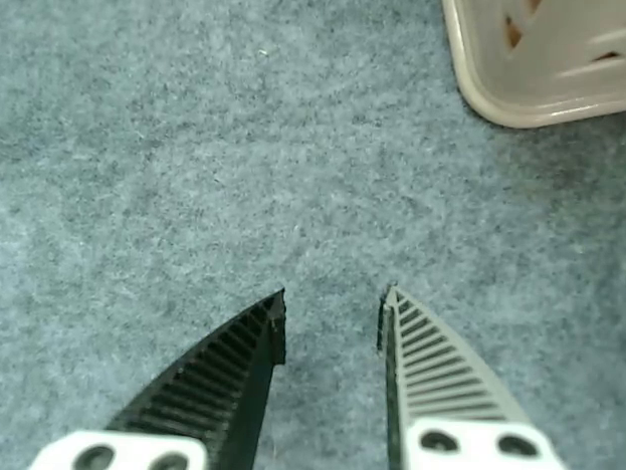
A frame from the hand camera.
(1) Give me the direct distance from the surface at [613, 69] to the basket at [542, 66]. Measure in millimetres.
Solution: 17mm
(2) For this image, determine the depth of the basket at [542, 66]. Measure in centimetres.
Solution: 9.8cm
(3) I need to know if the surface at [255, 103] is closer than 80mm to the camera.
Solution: no
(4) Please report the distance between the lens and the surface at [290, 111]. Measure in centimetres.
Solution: 13.4cm
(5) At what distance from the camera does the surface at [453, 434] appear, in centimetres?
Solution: 7.2cm
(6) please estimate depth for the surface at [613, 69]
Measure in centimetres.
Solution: 10.0cm
